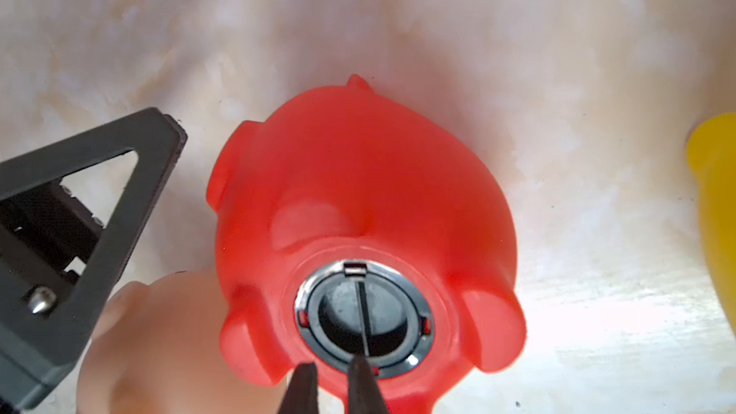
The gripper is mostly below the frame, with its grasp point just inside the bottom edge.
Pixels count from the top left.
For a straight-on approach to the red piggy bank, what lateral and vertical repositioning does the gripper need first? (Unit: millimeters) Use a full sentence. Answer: The planar move that aligns the end effector with the red piggy bank is 10 mm right and 14 mm up.
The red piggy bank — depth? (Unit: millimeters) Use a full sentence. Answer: The camera depth at the red piggy bank is 116 mm.
